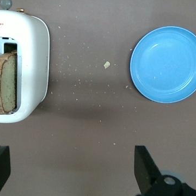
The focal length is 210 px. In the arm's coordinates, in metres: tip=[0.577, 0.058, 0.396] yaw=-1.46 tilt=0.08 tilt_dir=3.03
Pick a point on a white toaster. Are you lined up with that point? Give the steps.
White toaster: at (33, 67)
Going straight down, the gripper lands at: (85, 67)
Gap right in the picture ≈ -0.097 m
Gap up in the picture ≈ 0.028 m
Picture right, in the arm's axes = (cos(yaw), sin(yaw)) = (cos(-1.46), sin(-1.46)) = (0.111, -0.994)
Picture up, in the arm's axes = (-sin(yaw), cos(yaw)) = (0.994, 0.111)
Move = gap right * picture right + gap up * picture up = -0.097 * (0.111, -0.994) + 0.028 * (0.994, 0.111) = (0.017, 0.100) m
Goal = tip + move = (0.577, 0.058) + (0.017, 0.100) = (0.594, 0.158) m
Distance to move = sqrt(0.017^2 + 0.100^2) = 0.101 m
Lined up (within 0.02 m)? 0.101 >= 0.02, so no
